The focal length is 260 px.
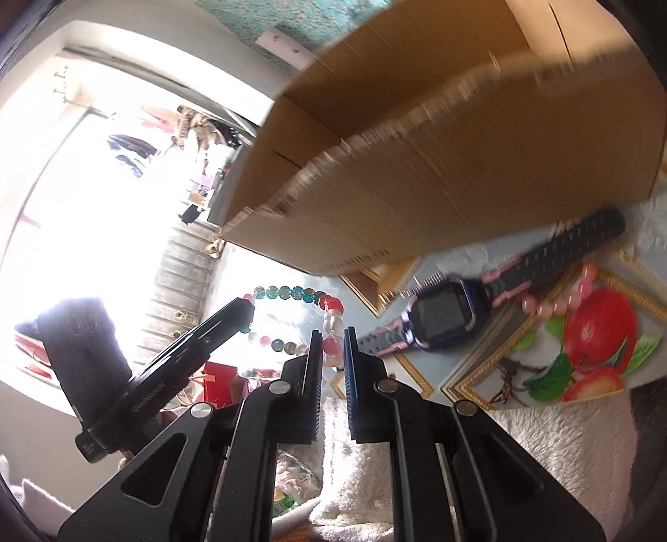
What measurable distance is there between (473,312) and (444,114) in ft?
0.36

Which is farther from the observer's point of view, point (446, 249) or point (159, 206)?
point (159, 206)

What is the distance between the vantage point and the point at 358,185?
12.4 centimetres

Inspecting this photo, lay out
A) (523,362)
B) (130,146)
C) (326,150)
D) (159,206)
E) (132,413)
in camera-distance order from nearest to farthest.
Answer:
(132,413) < (523,362) < (326,150) < (130,146) < (159,206)

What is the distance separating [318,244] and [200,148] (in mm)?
2048

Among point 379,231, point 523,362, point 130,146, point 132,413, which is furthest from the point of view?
point 130,146

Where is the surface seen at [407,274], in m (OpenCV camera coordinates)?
(0.060, -0.001, 0.195)

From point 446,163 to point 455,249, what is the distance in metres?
0.09

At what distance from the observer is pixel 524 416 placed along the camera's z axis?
11.2 centimetres

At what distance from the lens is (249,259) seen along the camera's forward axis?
1.73 m

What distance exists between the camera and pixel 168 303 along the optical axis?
6.872ft

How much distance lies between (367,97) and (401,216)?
223 mm

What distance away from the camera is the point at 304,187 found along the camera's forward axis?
0.13m

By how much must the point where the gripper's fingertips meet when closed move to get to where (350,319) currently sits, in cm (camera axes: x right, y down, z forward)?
(1.6, 0.3, 9.4)

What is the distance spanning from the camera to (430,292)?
16.0 centimetres

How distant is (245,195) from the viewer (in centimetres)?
19.7

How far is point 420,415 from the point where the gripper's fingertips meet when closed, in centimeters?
7.7

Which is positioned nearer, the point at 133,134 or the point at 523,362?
the point at 523,362

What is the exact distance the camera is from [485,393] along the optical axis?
12.2 cm

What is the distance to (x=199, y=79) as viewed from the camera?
1.24 meters

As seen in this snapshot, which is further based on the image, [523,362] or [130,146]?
[130,146]

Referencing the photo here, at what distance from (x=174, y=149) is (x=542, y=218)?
9.836 feet

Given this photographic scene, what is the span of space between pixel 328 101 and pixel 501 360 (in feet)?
1.10

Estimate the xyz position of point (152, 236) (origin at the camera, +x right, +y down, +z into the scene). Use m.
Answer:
(-1.747, -0.385, 2.045)

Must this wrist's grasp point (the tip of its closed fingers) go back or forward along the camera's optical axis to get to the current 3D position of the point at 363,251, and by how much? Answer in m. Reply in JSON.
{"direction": "forward", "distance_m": 0.070}

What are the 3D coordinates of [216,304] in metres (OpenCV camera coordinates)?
(-0.974, 0.242, 2.012)

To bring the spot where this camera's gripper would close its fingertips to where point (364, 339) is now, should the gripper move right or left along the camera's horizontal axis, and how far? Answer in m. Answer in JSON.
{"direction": "right", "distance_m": 0.025}
